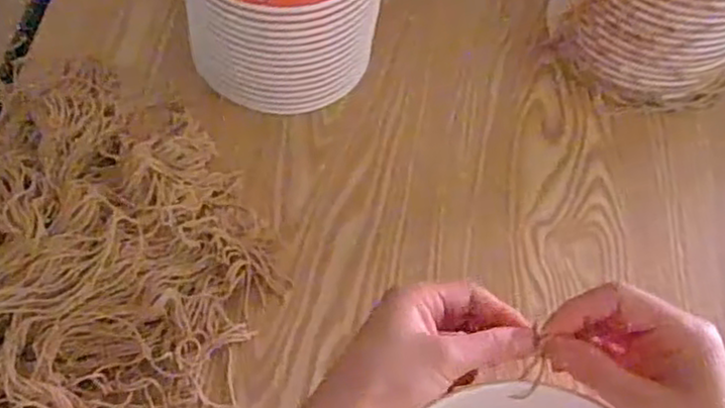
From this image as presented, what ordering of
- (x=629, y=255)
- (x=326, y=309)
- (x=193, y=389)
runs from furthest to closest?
(x=629, y=255), (x=326, y=309), (x=193, y=389)

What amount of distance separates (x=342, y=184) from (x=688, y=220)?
0.275 metres

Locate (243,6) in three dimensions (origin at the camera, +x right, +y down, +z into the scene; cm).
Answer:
(-9.2, -14.7, 54.2)

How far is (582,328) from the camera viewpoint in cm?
38.3

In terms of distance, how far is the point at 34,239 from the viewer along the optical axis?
1.538ft

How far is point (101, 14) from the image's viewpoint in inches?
25.61

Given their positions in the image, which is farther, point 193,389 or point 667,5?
point 667,5

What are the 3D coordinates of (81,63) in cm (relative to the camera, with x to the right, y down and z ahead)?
(-25.4, -12.6, 61.9)

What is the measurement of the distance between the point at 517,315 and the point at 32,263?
0.318 meters

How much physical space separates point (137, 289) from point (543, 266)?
12.33 inches

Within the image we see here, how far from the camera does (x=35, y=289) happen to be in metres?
0.453

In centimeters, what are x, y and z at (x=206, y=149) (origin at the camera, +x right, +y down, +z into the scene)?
(-13.3, -4.5, 58.9)

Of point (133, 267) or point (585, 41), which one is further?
point (585, 41)

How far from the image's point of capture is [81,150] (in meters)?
0.540

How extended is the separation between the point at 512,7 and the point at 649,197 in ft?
0.732

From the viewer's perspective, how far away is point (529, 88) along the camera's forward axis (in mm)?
676

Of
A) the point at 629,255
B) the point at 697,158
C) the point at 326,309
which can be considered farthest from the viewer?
the point at 697,158

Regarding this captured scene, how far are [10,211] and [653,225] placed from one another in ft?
1.631

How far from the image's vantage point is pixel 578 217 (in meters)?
0.607

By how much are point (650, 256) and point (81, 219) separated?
437mm

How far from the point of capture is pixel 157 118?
0.597 meters

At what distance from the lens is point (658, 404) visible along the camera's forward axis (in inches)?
14.66

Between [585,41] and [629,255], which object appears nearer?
[629,255]
